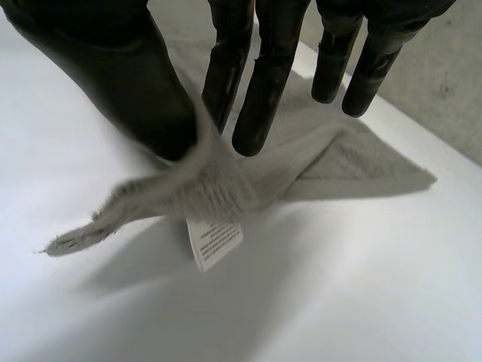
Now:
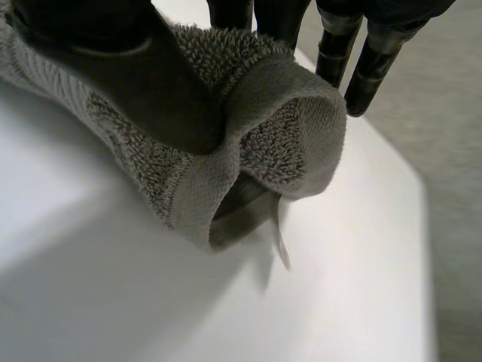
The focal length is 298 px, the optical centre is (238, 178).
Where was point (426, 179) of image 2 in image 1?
out of view
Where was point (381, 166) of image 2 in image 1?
out of view
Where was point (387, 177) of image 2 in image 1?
out of view
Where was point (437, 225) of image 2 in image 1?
out of view
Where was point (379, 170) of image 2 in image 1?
out of view
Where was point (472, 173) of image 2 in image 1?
out of view
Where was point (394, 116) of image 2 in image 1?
out of view
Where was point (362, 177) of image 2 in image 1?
out of view
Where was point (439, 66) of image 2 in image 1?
out of view
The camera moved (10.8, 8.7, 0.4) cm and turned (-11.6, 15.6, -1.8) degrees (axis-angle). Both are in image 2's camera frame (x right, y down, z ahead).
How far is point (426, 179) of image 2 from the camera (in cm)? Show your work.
Same point in image 1: out of view, so can't triangulate
Estimated depth ~ 61.9 cm
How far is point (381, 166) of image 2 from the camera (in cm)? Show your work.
Same point in image 1: out of view, so can't triangulate
Estimated depth ~ 54.8 cm
